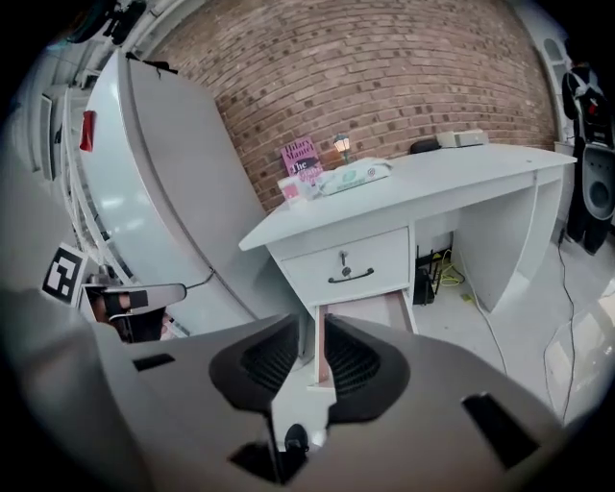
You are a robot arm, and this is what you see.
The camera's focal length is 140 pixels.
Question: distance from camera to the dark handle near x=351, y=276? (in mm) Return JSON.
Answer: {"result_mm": 353}

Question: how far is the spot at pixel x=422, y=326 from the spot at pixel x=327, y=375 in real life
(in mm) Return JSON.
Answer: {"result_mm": 549}

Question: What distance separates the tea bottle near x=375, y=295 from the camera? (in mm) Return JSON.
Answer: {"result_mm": null}

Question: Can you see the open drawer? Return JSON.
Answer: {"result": true}

